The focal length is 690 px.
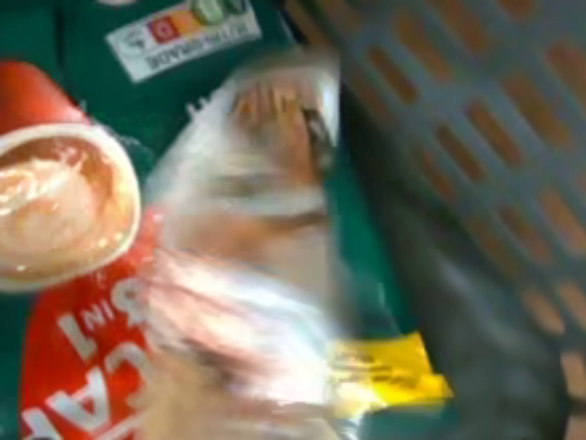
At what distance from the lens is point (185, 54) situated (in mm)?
238

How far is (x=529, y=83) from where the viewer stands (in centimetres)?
19.3

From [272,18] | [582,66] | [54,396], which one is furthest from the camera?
[272,18]

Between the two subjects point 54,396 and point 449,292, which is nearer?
point 54,396

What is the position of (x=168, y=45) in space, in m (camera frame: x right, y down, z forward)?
(-0.043, -0.060, 0.237)

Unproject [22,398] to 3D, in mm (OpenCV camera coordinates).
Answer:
(-81, 53, 203)

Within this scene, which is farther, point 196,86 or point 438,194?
point 438,194

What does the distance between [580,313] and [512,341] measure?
1.31 inches

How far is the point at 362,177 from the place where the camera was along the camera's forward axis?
275mm

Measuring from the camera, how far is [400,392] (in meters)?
0.227

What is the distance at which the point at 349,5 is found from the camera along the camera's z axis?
0.232m

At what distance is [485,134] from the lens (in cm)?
22.3

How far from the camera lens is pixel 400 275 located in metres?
0.266

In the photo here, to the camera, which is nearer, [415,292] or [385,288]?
[385,288]

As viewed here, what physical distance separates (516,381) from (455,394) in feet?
0.094

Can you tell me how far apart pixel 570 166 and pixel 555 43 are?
0.042 meters

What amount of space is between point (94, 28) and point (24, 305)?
0.095 m

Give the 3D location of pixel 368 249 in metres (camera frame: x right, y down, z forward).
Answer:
(0.026, 0.010, 0.236)

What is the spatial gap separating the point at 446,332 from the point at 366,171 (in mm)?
70

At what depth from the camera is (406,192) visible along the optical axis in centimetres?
27.4

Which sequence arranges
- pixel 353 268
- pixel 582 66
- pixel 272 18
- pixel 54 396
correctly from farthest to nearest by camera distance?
1. pixel 272 18
2. pixel 353 268
3. pixel 54 396
4. pixel 582 66

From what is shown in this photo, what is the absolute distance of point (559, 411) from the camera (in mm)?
270

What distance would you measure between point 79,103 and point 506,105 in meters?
0.133
